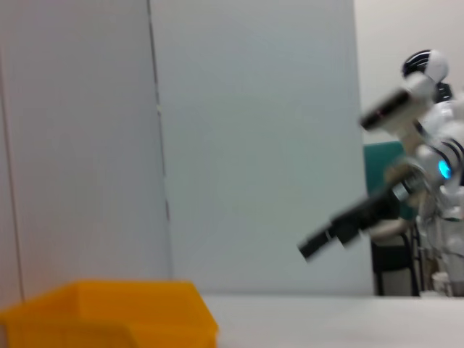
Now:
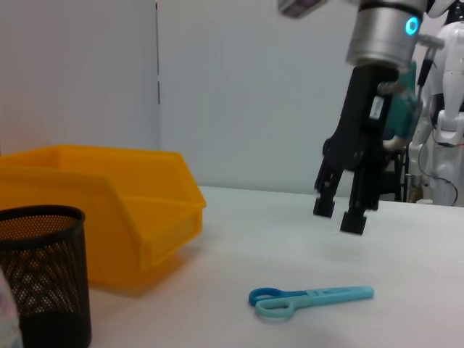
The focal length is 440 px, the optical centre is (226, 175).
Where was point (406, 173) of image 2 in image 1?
[418, 246]
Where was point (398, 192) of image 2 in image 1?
[412, 266]
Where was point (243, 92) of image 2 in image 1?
[245, 201]
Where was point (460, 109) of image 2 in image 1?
[460, 183]
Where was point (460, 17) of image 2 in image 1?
[445, 97]
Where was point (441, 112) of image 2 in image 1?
[441, 187]
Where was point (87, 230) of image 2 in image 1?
out of view
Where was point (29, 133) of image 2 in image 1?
[50, 274]
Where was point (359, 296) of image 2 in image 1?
out of view
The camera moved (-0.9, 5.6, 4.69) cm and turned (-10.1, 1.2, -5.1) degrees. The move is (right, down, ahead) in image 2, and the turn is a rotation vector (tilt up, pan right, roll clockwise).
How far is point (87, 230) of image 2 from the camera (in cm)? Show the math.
In image 1: out of view, so can't triangulate
Estimated depth: about 42.8 cm
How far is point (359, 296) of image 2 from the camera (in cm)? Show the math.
In image 1: out of view, so can't triangulate
Estimated depth: about 42.0 cm
